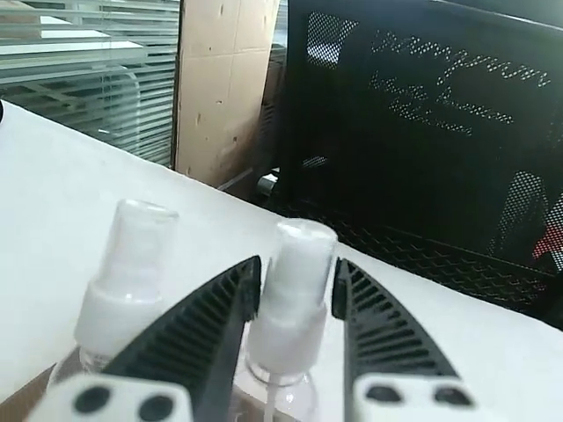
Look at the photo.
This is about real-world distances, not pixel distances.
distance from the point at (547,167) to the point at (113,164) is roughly 0.467m
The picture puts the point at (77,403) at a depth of 0.073m.
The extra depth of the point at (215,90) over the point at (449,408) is 1.071m.
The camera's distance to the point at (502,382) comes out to 0.272m.
